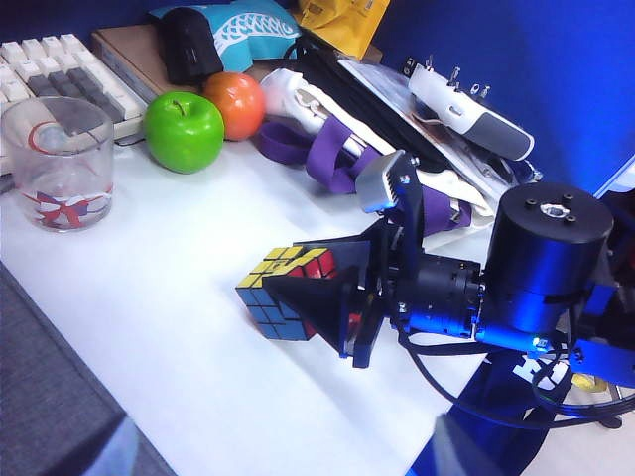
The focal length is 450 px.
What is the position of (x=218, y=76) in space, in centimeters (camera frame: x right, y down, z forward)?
(-12.0, -18.3, 50.8)

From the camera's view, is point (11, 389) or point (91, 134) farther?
point (91, 134)

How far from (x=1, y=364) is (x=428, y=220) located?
0.400 meters

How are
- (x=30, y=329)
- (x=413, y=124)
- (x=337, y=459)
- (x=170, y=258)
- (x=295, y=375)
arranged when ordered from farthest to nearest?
(x=413, y=124) → (x=170, y=258) → (x=295, y=375) → (x=337, y=459) → (x=30, y=329)

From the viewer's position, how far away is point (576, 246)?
246 mm

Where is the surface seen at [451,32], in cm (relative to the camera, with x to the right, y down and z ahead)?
(19.7, -32.4, 70.8)

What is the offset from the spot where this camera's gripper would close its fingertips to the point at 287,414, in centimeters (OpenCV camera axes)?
(-2.1, 9.9, 25.9)

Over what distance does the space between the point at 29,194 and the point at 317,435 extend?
11.82 inches

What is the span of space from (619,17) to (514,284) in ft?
1.649

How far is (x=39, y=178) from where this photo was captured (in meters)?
0.349

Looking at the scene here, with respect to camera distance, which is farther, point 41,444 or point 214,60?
point 214,60

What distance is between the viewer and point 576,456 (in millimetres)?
1263

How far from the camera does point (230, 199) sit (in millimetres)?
487

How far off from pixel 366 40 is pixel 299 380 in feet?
1.709

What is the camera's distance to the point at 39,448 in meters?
0.271

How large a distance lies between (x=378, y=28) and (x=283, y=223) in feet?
1.552

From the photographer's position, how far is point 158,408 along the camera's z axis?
327 mm

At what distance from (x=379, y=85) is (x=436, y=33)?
0.176 metres

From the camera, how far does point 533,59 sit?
65.5 cm

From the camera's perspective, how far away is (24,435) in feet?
0.894

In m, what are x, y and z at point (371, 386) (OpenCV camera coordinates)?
(0.040, 0.128, 0.394)

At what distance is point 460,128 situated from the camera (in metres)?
0.574

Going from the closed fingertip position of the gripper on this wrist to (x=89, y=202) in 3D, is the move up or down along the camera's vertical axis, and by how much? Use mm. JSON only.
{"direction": "up", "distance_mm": 69}

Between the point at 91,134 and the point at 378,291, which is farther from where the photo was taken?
the point at 91,134

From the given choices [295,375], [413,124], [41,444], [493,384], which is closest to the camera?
[41,444]

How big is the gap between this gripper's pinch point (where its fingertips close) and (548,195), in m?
0.240

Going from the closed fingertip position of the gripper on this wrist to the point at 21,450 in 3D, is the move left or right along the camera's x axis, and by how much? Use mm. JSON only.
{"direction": "left", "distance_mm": 172}
